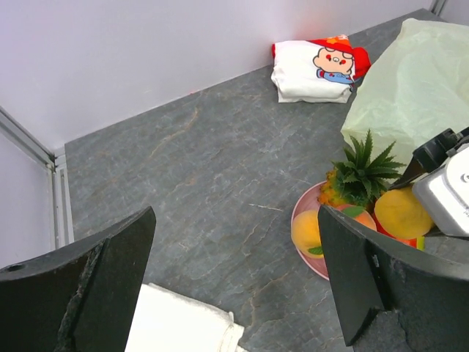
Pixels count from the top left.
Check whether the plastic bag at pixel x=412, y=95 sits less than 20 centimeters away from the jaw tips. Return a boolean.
False
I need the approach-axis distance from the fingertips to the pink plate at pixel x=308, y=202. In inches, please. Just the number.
8.9
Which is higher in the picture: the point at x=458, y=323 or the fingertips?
The fingertips
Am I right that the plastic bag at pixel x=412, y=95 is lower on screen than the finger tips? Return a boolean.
False
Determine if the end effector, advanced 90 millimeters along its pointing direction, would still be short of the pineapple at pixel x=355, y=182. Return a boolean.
True
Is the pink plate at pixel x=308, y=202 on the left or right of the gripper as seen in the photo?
right
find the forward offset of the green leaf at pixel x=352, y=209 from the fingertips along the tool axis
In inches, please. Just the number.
5.0
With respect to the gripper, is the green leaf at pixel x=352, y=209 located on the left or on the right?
right
